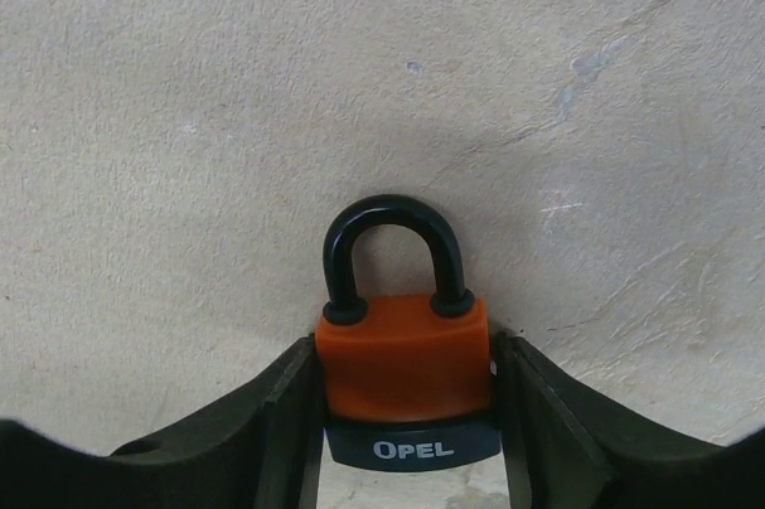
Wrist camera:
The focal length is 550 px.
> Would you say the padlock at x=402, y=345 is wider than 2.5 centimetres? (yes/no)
yes
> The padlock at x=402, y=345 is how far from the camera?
about 12.9 centimetres
